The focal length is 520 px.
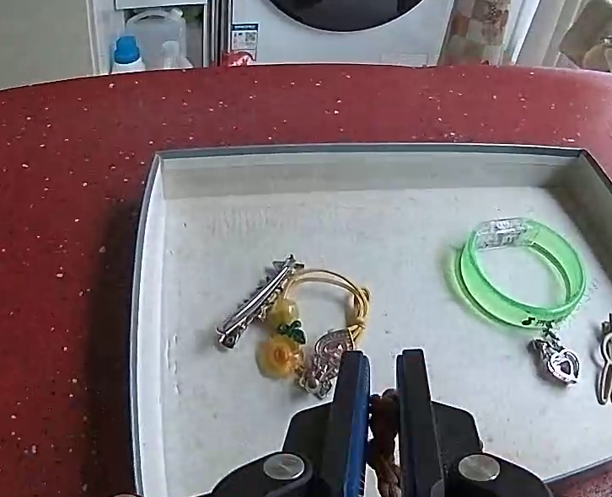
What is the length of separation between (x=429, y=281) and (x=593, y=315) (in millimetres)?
102

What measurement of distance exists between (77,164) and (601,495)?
37.0 centimetres

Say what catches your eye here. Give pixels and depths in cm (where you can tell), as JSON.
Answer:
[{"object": "braided rope bracelet", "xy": [385, 456]}, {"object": "heart pendant", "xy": [556, 364], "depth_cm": 24.0}, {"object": "grey tray", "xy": [143, 330], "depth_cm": 22.5}, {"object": "green bangle", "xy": [518, 275]}]

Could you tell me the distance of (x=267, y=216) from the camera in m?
0.31

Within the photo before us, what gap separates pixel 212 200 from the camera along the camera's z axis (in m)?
0.31

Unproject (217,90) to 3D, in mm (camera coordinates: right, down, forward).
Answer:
(-74, -126, 404)

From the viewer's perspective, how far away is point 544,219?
32.2cm

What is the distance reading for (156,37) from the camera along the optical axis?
1.17 m

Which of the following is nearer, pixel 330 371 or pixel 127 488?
pixel 127 488

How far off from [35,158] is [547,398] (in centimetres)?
36.0

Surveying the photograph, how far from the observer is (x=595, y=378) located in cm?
24.0

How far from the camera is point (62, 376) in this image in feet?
0.76

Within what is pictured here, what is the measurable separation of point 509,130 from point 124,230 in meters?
0.31

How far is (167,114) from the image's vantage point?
0.38 meters

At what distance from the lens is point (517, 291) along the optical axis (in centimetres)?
27.8

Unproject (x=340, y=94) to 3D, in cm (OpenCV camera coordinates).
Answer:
(2.6, -12.6, 41.3)

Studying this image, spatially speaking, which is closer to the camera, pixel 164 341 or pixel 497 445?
pixel 497 445

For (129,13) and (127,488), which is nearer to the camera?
(127,488)
